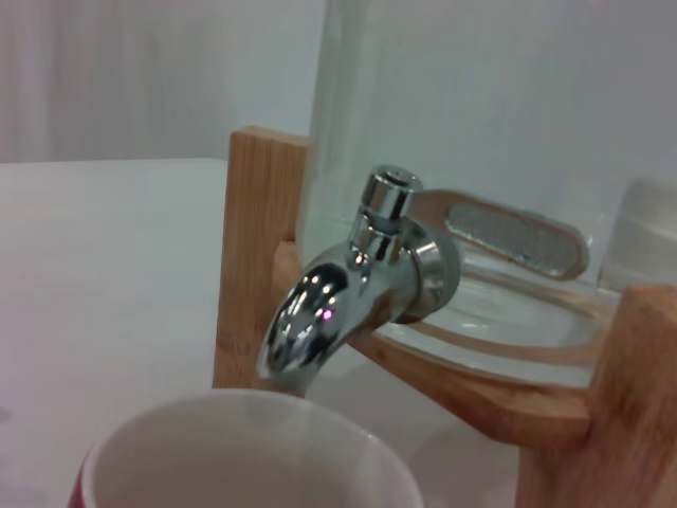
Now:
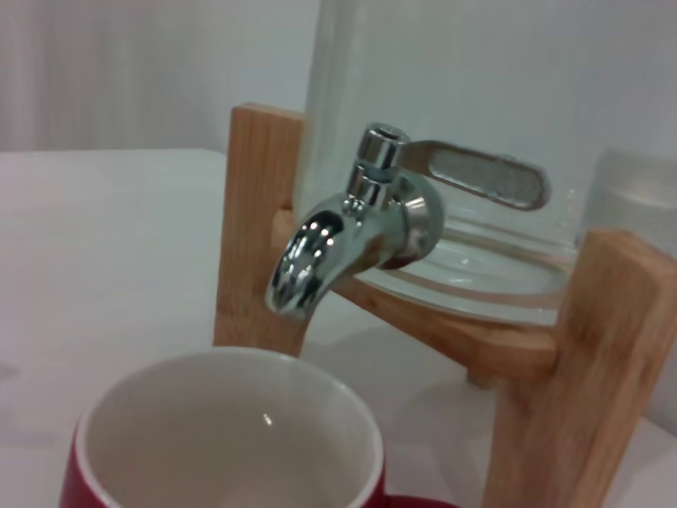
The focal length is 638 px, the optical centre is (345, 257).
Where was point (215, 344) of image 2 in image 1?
[216, 384]
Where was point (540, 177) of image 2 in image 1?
[577, 243]
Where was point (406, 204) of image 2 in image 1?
[418, 251]
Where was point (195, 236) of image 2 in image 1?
[202, 253]
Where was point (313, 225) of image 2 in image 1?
[314, 279]
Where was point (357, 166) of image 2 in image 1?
[361, 214]
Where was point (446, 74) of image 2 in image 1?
[465, 105]
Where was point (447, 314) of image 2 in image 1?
[465, 373]
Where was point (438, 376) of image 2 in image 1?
hidden
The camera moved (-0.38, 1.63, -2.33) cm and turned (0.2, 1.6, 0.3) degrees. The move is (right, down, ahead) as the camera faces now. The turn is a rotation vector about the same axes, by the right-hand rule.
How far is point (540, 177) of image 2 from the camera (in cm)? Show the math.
Same point in image 1: (577, 243)
Lens distortion: small
Corrected for the turn = (577, 243) rotated by (-0.2, -1.6, -0.3) degrees = (557, 244)
Disparity in y = 244 - 177 = 67 px
Pixels from centre = 244 - 257 = -13 px
Depth = (focal length * move down - pixels from centre * move ahead) / disparity = (638 * 1.63 - (-13) * (-2.33)) / 67 = (1039.94 - 30.29) / 67 = 1009.65 / 67 = 15.1 cm
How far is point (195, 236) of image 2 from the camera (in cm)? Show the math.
Same point in image 1: (202, 253)
Lens distortion: small
Corrected for the turn = (202, 253) rotated by (-0.2, -1.6, -0.3) degrees = (183, 256)
Disparity in y = 256 - 236 = 20 px
Pixels from centre = 256 - 257 = -1 px
Depth = (focal length * move down - pixels from centre * move ahead) / disparity = (638 * 1.63 - (-1) * (-2.33)) / 20 = (1039.94 - 2.33) / 20 = 1037.61 / 20 = 51.9 cm
